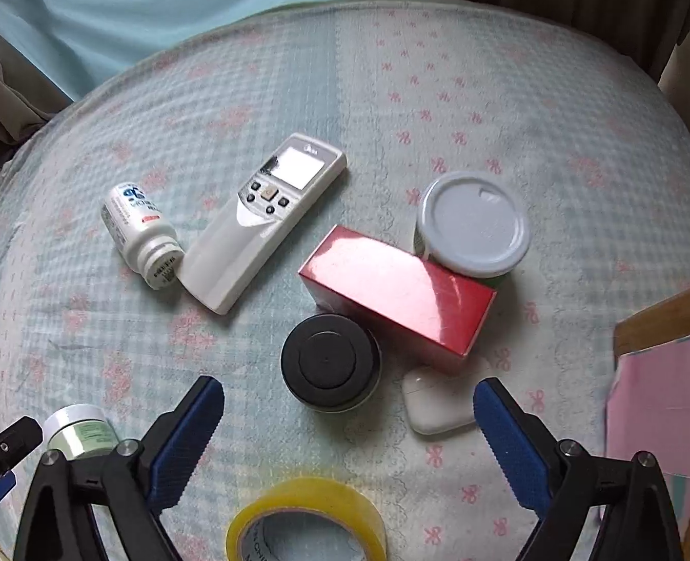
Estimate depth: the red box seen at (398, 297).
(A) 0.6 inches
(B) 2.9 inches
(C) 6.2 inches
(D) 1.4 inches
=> C
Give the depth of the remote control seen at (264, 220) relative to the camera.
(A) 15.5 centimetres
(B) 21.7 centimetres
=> B
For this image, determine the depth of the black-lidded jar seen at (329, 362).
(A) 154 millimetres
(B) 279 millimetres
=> A
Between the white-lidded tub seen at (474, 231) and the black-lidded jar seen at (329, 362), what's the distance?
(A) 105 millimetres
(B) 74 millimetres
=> A
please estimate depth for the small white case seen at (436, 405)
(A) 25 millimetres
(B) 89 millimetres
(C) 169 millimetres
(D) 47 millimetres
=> C
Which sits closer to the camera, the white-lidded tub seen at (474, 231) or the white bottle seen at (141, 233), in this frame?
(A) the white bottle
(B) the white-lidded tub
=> B
